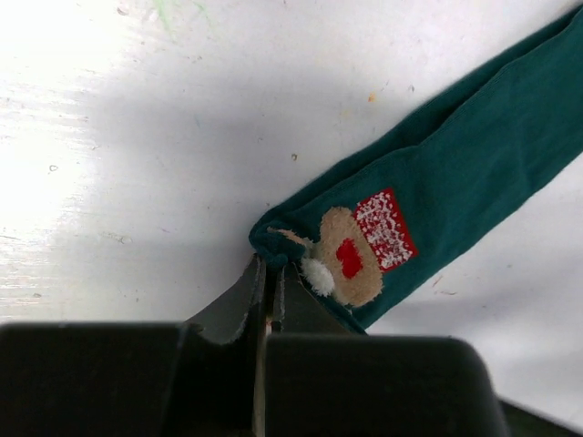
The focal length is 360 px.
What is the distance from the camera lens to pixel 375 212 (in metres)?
0.167

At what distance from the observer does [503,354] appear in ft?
0.890

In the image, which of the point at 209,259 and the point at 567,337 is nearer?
the point at 209,259

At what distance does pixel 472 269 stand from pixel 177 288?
17.7cm

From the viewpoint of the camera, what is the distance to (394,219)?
0.171 metres

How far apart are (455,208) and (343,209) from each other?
6.7 centimetres

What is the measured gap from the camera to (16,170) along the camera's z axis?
115mm

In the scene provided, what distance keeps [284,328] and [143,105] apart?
93 mm

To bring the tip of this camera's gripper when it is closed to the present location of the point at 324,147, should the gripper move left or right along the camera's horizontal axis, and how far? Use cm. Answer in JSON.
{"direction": "right", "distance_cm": 2.1}

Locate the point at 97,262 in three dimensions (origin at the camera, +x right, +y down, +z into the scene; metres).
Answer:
(-0.073, 0.016, 0.135)

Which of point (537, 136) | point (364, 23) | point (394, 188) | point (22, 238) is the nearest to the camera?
point (22, 238)

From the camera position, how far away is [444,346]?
0.033 metres

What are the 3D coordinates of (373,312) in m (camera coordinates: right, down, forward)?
(0.044, 0.049, 0.188)

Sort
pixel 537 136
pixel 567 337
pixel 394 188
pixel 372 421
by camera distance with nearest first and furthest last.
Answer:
pixel 372 421 → pixel 394 188 → pixel 537 136 → pixel 567 337

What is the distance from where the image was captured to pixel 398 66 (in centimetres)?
15.6

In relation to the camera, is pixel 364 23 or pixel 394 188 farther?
pixel 394 188

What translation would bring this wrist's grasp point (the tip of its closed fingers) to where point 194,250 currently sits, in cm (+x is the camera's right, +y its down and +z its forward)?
(-3.4, -0.5, -0.1)

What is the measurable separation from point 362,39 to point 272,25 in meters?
0.039

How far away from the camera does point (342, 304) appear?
17.1 cm

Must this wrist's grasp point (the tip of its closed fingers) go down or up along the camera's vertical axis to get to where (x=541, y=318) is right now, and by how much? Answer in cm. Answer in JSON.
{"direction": "down", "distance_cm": 5.8}

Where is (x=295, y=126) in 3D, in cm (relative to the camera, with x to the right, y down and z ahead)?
(0.2, -3.9, 14.7)

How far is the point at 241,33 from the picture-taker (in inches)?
5.02

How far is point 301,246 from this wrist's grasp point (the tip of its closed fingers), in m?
0.013

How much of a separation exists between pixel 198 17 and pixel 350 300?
0.134m

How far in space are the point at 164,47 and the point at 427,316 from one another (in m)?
0.201

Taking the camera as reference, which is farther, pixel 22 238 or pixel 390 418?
pixel 22 238

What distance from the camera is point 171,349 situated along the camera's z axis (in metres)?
0.034
